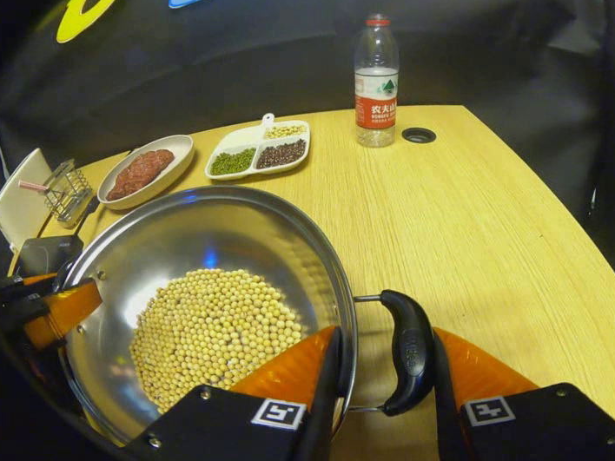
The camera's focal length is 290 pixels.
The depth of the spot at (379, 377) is 17 centimetres.
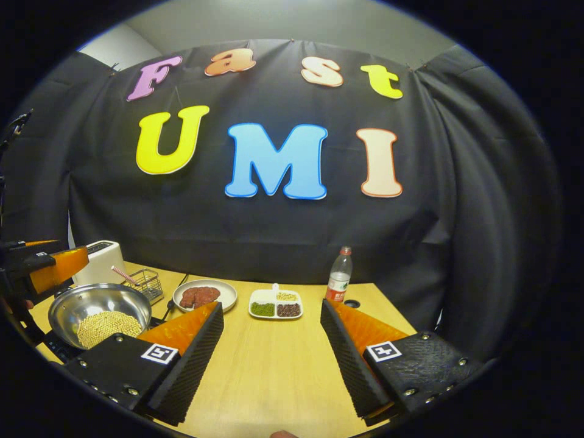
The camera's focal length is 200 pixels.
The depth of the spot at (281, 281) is 69 centimetres.
